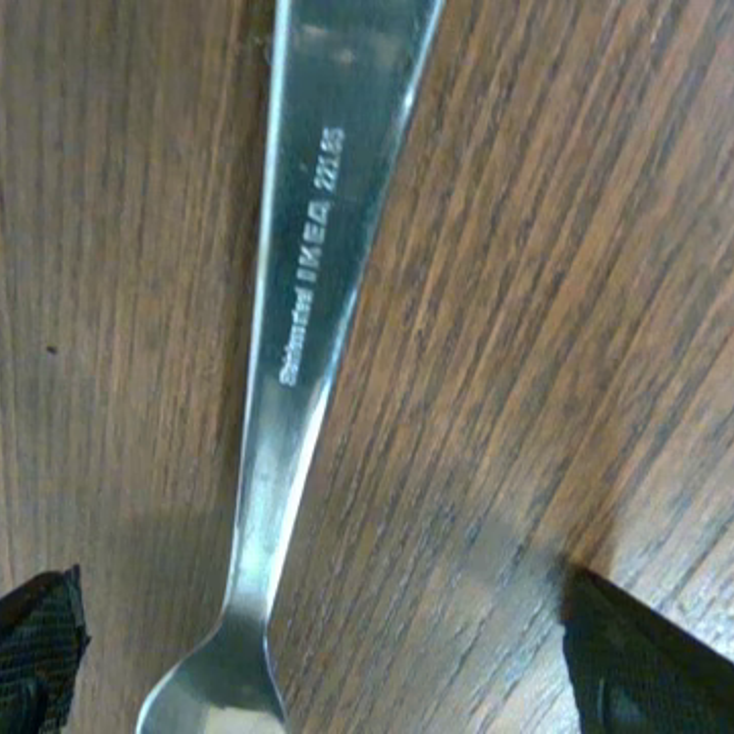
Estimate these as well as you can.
What left-right shift would put the TCP in line with the metal utensil at pixel 349,41?
0.3 centimetres right.
State the up/down offset of the metal utensil at pixel 349,41 from the gripper's pointing line in the gripper's own frame.
Just 7.3 centimetres up.
What is the depth value of the metal utensil at pixel 349,41?
6.9 centimetres.
